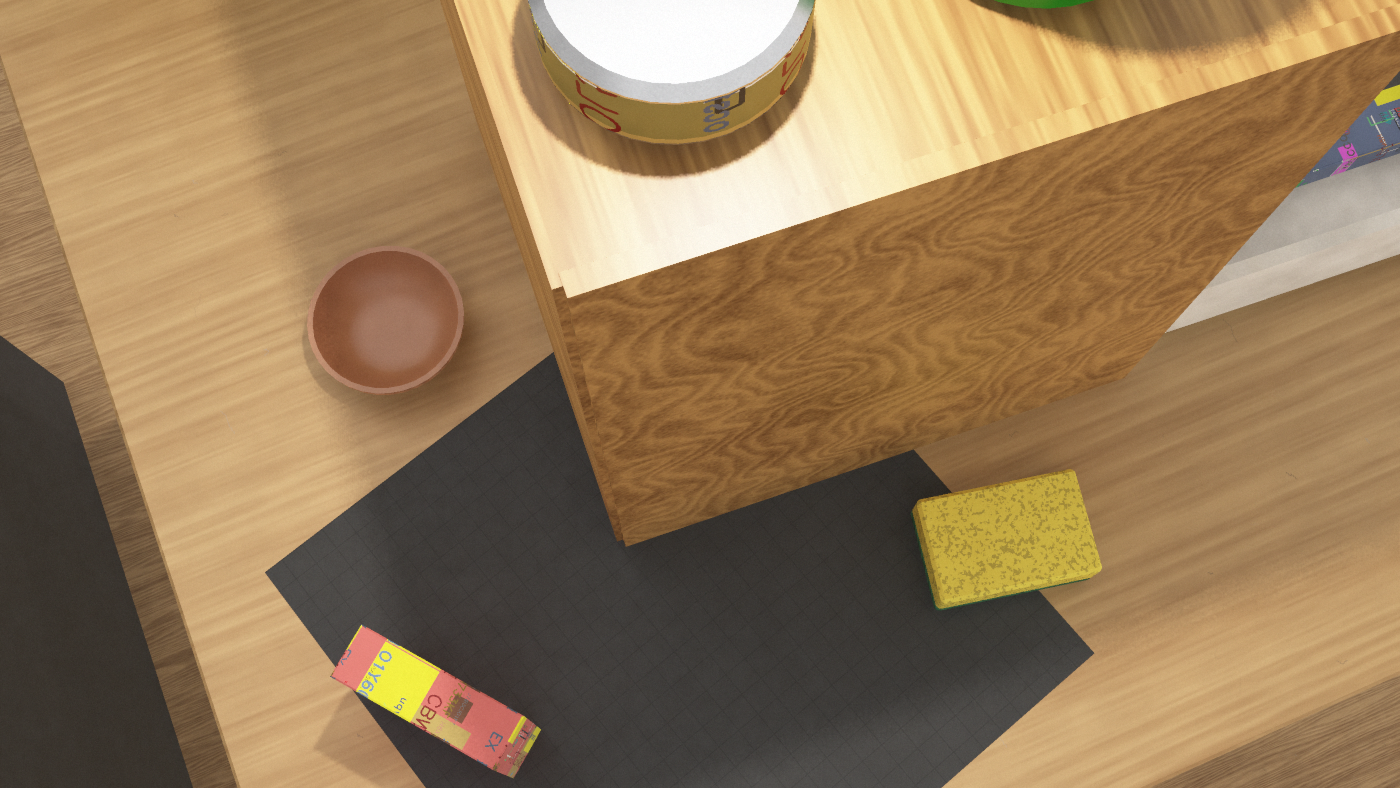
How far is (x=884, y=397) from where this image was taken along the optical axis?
2.300 ft

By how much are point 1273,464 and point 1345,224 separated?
0.473 ft

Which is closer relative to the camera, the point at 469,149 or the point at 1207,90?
the point at 1207,90

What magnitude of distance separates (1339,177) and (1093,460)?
218 millimetres

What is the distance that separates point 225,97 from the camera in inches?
35.22

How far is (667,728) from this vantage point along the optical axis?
793mm

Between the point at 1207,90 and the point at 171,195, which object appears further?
the point at 171,195

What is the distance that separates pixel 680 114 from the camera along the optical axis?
1.455 ft

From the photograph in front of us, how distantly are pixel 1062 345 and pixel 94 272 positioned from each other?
52.9 centimetres

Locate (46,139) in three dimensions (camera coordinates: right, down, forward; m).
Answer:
(-0.375, -0.146, 0.887)

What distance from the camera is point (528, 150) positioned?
466mm

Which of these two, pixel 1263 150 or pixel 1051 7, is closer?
pixel 1051 7

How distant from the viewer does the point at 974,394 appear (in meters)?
0.76

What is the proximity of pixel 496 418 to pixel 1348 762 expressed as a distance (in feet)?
3.55

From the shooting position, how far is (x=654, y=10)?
440mm

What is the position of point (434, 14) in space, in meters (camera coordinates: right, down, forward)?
(-0.156, -0.224, 0.910)

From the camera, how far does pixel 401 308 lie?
2.800 ft
